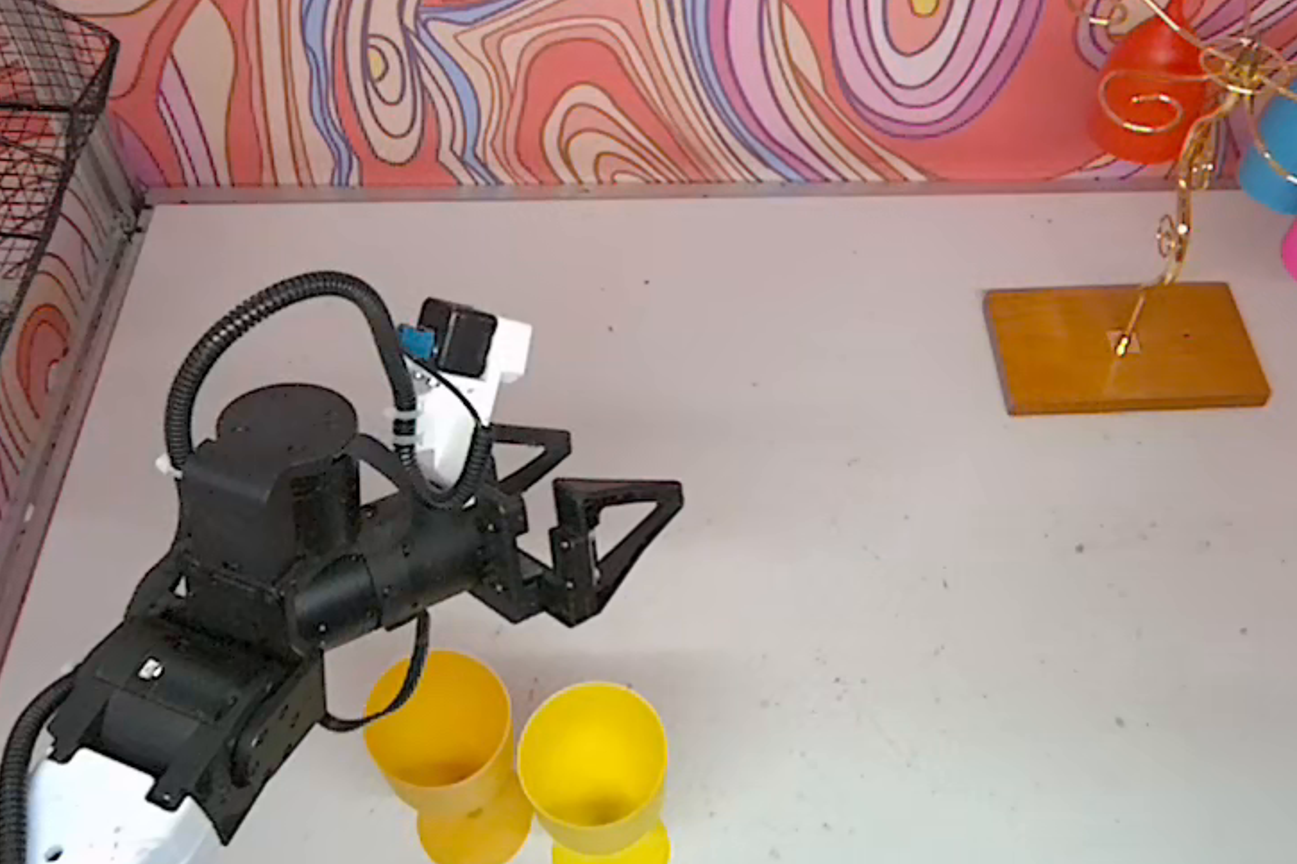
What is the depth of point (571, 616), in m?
0.61
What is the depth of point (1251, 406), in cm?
108.0
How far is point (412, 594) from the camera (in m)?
0.60
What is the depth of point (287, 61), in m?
1.17
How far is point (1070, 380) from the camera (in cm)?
110.7
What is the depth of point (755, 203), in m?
1.28
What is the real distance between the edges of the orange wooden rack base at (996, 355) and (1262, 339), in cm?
22.4
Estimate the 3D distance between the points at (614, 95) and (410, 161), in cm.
20.9
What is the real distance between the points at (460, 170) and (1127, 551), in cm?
69.3
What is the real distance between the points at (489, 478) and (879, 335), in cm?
56.0
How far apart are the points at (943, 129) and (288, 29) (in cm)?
60.1
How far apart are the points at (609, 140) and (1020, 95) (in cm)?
38.3
